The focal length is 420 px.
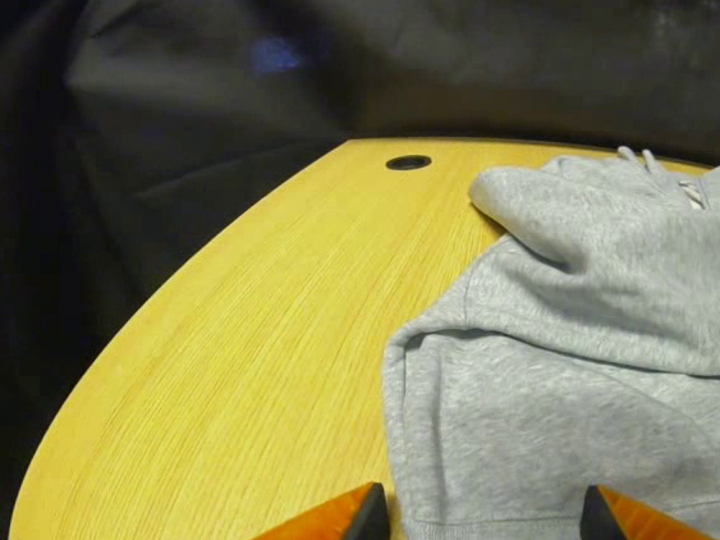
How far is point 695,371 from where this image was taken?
14.3cm

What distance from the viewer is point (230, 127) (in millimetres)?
570

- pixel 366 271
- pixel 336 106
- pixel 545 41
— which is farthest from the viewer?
pixel 336 106

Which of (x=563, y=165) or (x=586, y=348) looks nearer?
(x=586, y=348)

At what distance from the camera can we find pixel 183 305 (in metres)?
0.299

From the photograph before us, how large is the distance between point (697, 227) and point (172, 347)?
0.338 meters

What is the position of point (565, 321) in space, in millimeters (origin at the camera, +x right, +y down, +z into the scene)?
(105, 29, 189)

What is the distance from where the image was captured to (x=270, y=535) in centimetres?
9.9

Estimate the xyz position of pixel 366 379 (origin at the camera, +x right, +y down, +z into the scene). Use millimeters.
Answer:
(2, 62, 201)

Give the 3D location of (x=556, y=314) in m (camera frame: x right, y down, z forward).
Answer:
(0.101, 0.025, 0.192)

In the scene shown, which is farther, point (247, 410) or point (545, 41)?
point (545, 41)

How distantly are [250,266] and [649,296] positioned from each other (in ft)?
0.929

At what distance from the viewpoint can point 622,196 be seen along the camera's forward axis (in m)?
0.202

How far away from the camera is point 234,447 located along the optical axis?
0.586 ft

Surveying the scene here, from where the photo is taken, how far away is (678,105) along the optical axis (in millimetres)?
387

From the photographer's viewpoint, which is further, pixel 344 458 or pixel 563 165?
pixel 563 165

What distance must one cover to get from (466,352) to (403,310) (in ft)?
0.189

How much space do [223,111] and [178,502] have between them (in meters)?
0.568

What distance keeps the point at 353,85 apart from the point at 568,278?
0.489 m

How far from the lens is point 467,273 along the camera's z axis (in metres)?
0.234

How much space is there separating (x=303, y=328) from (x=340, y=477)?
111 mm

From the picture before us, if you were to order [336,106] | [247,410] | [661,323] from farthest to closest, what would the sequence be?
[336,106] → [247,410] → [661,323]

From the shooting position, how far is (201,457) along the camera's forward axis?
17.6 centimetres
